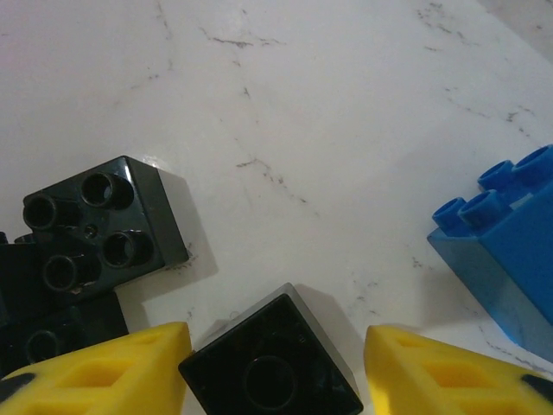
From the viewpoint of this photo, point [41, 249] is 8.9 cm away.
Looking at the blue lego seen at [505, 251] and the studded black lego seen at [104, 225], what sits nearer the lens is the blue lego.
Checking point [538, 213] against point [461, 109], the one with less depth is point [538, 213].
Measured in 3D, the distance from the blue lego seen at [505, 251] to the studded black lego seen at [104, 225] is 9.3 cm.
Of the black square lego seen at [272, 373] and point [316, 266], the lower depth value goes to the black square lego seen at [272, 373].
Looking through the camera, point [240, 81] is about 10.7 cm away.
